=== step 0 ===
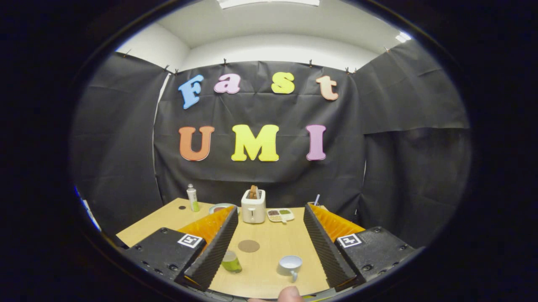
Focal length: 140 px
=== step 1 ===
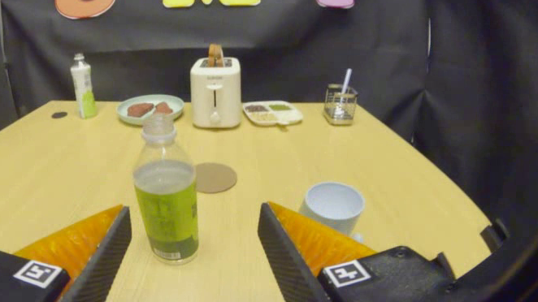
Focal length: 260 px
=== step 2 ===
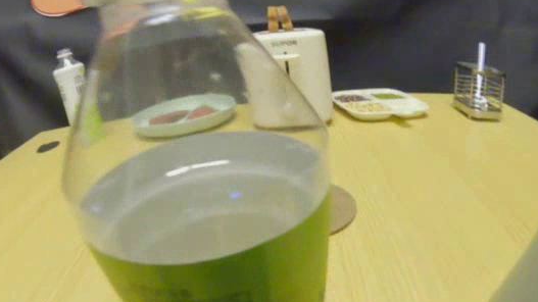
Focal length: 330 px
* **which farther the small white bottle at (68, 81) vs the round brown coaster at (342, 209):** The small white bottle.
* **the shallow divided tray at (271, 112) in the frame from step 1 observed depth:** 69.7 cm.
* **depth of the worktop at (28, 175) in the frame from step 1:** 32.5 cm.
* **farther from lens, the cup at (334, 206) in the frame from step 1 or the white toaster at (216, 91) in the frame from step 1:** The white toaster.
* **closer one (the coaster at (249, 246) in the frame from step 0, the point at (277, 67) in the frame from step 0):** The coaster at (249, 246) in the frame from step 0.
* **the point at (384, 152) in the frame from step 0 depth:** 70.5 cm.
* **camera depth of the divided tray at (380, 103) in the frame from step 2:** 53.7 cm.
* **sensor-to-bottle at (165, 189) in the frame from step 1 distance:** 20.6 cm.
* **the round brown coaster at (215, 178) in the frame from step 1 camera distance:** 42.5 cm.
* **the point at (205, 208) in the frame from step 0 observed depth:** 75.2 cm.
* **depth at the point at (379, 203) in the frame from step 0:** 67.2 cm.
